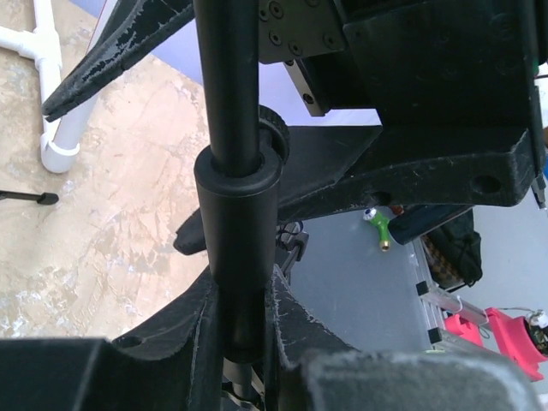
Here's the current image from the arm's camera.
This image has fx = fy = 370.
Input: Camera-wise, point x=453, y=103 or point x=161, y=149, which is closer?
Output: Point x=453, y=103
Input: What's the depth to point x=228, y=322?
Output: 109 mm
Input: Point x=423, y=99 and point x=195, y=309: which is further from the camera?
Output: Point x=423, y=99
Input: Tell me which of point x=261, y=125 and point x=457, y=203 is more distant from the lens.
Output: Point x=457, y=203
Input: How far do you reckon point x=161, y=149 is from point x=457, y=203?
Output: 534 mm
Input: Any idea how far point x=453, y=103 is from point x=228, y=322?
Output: 95 mm
